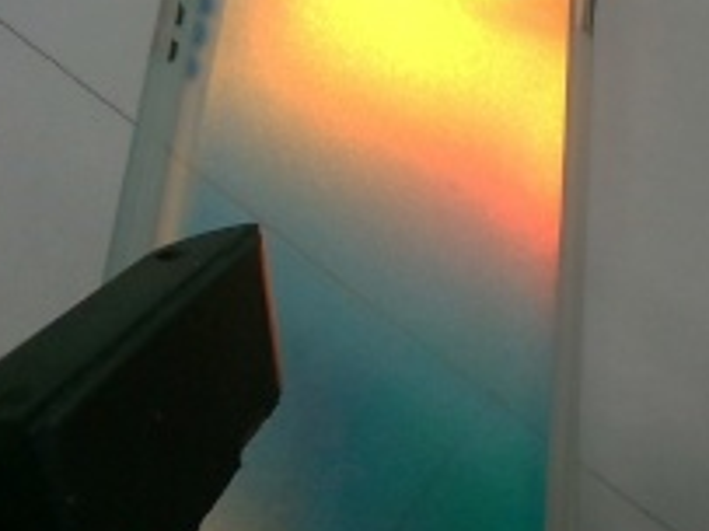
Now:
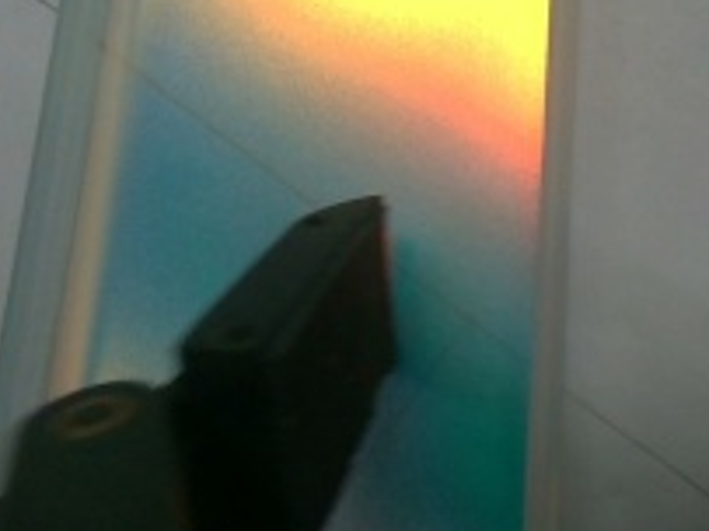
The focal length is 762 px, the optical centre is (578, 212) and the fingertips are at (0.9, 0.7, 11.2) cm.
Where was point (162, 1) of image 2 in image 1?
[222, 110]
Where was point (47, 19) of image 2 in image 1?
[125, 129]
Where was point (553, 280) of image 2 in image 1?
[569, 358]
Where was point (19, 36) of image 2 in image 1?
[99, 145]
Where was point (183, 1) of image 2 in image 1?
[241, 110]
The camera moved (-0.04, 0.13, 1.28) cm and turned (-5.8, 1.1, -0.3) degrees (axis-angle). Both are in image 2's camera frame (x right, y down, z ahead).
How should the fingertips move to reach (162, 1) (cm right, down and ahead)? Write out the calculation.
Same point in image 1: (222, 110)
Lens distortion: small
With the camera's turn undone = (222, 110) rotated by (5.8, -1.1, 0.3) degrees = (198, 27)
Shift in x = 198 - 162 = 36 px
Pixels from centre = 198 - 578 = -380 px
Depth = (focal length * move right - pixels from centre * move ahead) / shift = (762 * (-0.04) - (-380) * 1.28) / 36 = (-30.48 - (-486.4)) / 36 = 455.92 / 36 = 12.7 cm
Right of the camera = (x - centre x) * depth / focal length = (162 - 578) * 12.7 / 762 = -6.9 cm
Down from the camera = (y - centre y) * depth / focal length = (1 - 212) * 12.7 / 762 = -3.5 cm
Offset = (right, down, depth) - fingertips = (-6.9, -3.5, 12.7) - (0.9, 0.7, 11.2) = (-7.8, -4.2, 1.5) cm
Is that point where the fingertips would close? no
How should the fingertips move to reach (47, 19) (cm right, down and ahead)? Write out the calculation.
Same point in image 1: (125, 129)
Lens distortion: small
With the camera's turn undone = (125, 129) rotated by (5.8, -1.1, 0.3) degrees = (98, 46)
Shift in x = 98 - 47 = 51 px
Pixels from centre = 98 - 578 = -480 px
Depth = (focal length * move right - pixels from centre * move ahead) / shift = (762 * (-0.04) - (-480) * 1.28) / 51 = (-30.48 - (-614.4)) / 51 = 583.92 / 51 = 11.4 cm
Right of the camera = (x - centre x) * depth / focal length = (47 - 578) * 11.4 / 762 = -7.9 cm
Down from the camera = (y - centre y) * depth / focal length = (19 - 212) * 11.4 / 762 = -2.9 cm
Offset = (right, down, depth) - fingertips = (-7.9, -2.9, 11.4) - (0.9, 0.7, 11.2) = (-8.8, -3.6, 0.2) cm
Is that point where the fingertips would close? no
